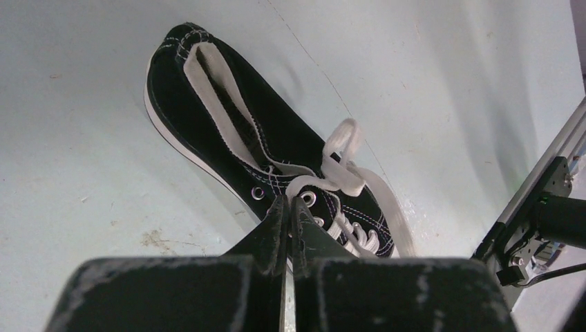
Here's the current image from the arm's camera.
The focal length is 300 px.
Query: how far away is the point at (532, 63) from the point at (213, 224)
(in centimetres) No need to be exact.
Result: I get 45 centimetres.
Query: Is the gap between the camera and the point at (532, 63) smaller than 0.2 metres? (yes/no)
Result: no
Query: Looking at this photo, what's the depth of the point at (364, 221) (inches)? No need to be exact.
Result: Its depth is about 8 inches.
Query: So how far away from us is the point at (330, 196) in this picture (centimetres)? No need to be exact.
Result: I'd say 16 centimetres.
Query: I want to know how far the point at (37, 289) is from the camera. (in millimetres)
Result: Somewhere near 153 millimetres.
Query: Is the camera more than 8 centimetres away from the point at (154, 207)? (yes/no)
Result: yes
